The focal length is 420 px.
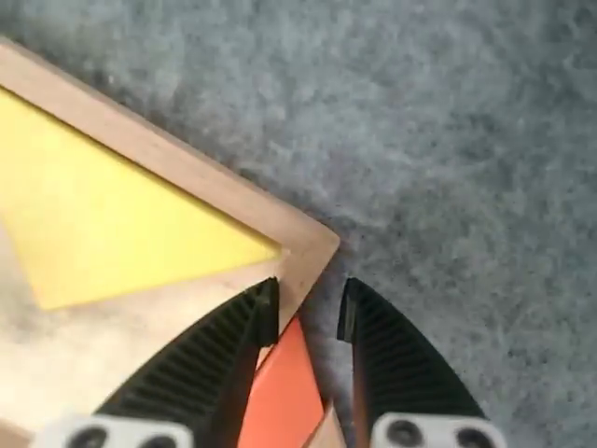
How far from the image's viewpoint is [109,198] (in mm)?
121

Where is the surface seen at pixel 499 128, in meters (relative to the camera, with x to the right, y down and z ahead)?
(0.058, -0.026, 0.121)

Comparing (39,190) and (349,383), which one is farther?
(349,383)

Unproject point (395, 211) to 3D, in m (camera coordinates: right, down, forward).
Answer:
(0.030, -0.002, 0.127)

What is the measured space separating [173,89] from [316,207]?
53 millimetres

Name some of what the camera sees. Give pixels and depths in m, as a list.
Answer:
- tray [178, 167]: 0.116 m

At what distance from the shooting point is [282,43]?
116 millimetres

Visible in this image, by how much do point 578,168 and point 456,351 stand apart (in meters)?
0.07

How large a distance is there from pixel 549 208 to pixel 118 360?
0.480ft

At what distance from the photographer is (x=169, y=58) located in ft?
0.38

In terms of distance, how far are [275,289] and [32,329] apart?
0.09 metres

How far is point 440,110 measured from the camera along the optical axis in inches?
4.72

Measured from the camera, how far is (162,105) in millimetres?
120

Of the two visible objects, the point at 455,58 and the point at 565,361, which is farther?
the point at 565,361

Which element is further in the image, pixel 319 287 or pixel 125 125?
pixel 319 287

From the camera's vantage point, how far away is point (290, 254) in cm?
12.3

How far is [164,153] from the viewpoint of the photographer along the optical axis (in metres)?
0.12

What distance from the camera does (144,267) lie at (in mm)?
127
